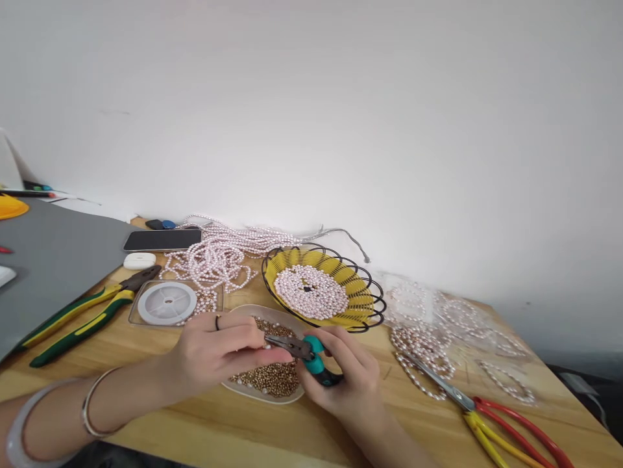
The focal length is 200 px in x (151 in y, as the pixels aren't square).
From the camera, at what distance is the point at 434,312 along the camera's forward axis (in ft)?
1.600

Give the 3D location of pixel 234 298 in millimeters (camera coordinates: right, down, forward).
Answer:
(-129, 149, 324)

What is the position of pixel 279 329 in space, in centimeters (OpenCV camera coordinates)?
(-4.9, 19.7, 31.4)

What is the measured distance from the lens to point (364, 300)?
0.404 meters

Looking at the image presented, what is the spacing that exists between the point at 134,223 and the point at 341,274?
1.563 feet

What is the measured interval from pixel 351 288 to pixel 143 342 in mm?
359

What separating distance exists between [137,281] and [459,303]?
660 millimetres

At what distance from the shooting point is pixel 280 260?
1.331ft

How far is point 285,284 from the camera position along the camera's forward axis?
0.377 m

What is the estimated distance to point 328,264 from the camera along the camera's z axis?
0.458 meters

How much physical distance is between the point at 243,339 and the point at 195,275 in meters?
0.200

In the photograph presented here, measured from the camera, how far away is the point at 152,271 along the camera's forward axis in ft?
0.915

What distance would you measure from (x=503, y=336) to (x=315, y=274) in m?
0.396

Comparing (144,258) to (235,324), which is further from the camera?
(144,258)

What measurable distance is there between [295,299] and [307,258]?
0.131 m

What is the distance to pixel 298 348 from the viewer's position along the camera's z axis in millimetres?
193

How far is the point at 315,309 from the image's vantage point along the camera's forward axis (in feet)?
1.159

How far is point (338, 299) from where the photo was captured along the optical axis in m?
0.398

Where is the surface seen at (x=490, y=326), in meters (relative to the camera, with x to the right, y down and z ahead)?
(0.341, 0.248, 0.540)
